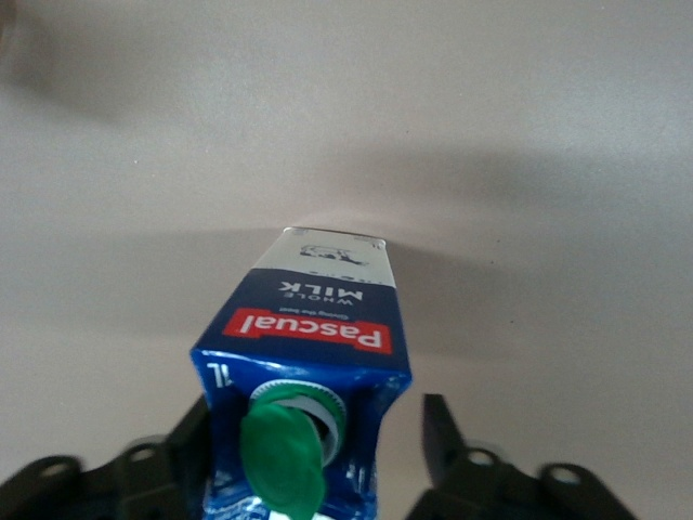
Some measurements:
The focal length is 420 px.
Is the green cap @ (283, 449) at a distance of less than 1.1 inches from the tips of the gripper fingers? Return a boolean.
False
